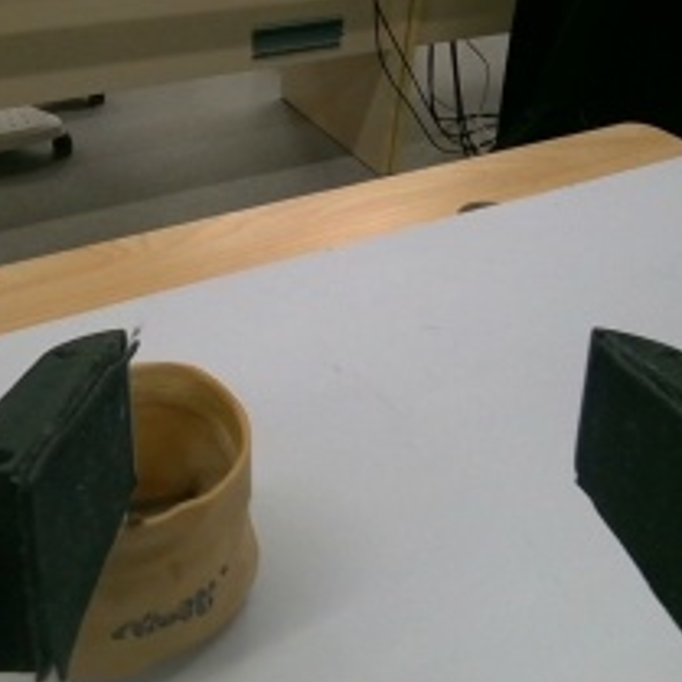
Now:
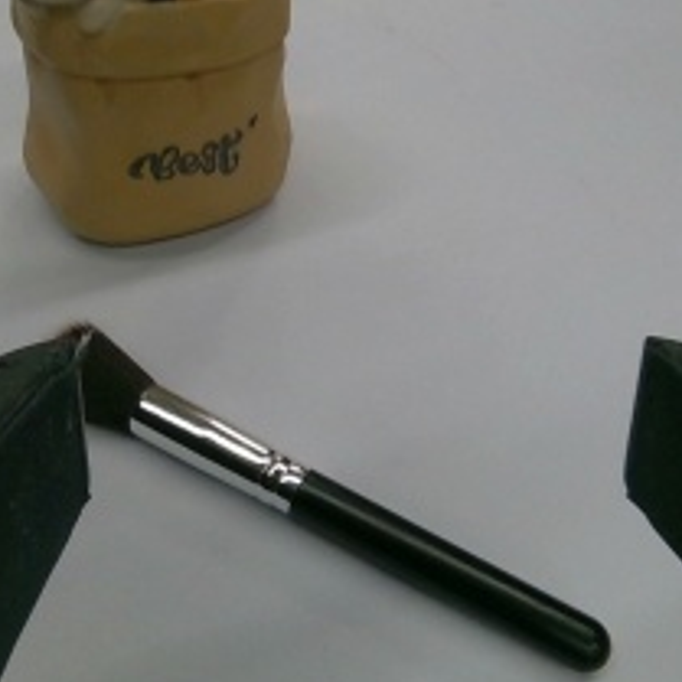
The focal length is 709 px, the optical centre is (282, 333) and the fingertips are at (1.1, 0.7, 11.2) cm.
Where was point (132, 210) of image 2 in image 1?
[116, 662]
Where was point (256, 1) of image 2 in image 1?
[221, 497]
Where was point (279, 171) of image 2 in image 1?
[250, 580]
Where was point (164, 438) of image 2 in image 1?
out of view
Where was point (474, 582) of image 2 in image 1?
out of view
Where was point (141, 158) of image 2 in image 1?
[124, 626]
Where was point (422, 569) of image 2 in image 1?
out of view
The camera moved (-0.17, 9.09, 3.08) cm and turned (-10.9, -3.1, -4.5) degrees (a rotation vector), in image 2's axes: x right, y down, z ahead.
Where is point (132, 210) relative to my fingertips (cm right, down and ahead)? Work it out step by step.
Same point in image 1: (116, 662)
Lens distortion: small
With the camera's turn undone = (116, 662) rotated by (10.9, 3.1, 4.5) degrees = (147, 496)
Shift in y = 496 - 210 = 286 px
Pixels from centre = 496 - 333 = 163 px
Depth = (focal length · move down - pixels from centre · move ahead) / shift = (709 · 9.09 - 163 · 3.08) / 286 = (6444.81 - 502.04) / 286 = 5942.77 / 286 = 20.8 cm
Right of the camera = (x - centre x) · depth / focal length = (132 - 282) · 20.8 / 709 = -4.4 cm
Down from the camera = (y - centre y) · depth / focal length = (210 - 333) · 20.8 / 709 = -3.6 cm
From the fingertips = (right, down, depth) - fingertips = (-4.4, -3.6, 20.8) - (1.1, 0.7, 11.2) = (-5.5, -4.3, 9.6) cm
Between the fingers? no
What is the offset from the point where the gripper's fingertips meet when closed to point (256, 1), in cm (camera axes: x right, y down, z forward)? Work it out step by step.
Same point in image 1: (221, 497)
Lens distortion: small
With the camera's turn undone = (221, 497) rotated by (10.9, 3.1, 4.5) degrees = (253, 355)
Shift in y = 355 - 1 = 354 px
Pixels from centre = 355 - 333 = 22 px
Depth = (focal length · move down - pixels from centre · move ahead) / shift = (709 · 9.09 - 22 · 3.08) / 354 = (6444.81 - 67.76) / 354 = 6377.05 / 354 = 18.0 cm
Right of the camera = (x - centre x) · depth / focal length = (256 - 282) · 18.0 / 709 = -0.7 cm
Down from the camera = (y - centre y) · depth / focal length = (1 - 333) · 18.0 / 709 = -8.4 cm
From the fingertips = (right, down, depth) - fingertips = (-0.7, -8.4, 18.0) - (1.1, 0.7, 11.2) = (-1.8, -9.1, 6.8) cm
Between the fingers? no
